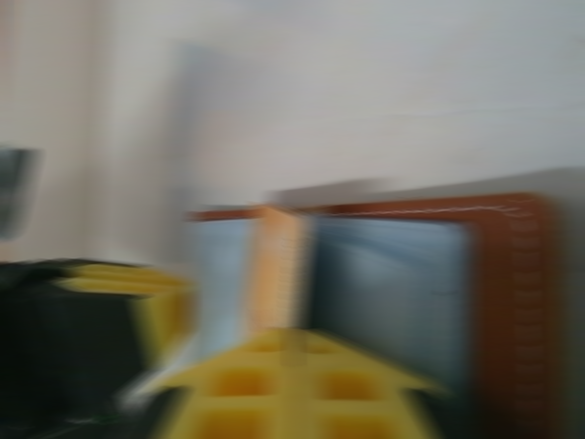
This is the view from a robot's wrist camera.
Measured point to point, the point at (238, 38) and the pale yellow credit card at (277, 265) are 11.4 cm apart.
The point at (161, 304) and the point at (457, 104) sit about 14.2 cm from each other.
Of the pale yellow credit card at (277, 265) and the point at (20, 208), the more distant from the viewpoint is the point at (20, 208).
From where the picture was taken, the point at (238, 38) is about 16.4 cm away.
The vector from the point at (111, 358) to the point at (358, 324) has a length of 11.5 cm.
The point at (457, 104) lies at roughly 7.6 cm from the camera.
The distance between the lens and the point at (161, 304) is 16.2 cm.
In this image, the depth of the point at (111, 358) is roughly 15.2 cm.
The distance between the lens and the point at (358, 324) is 9.2 cm.
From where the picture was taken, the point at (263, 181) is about 14.1 cm away.
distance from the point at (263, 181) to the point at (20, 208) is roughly 12.9 cm
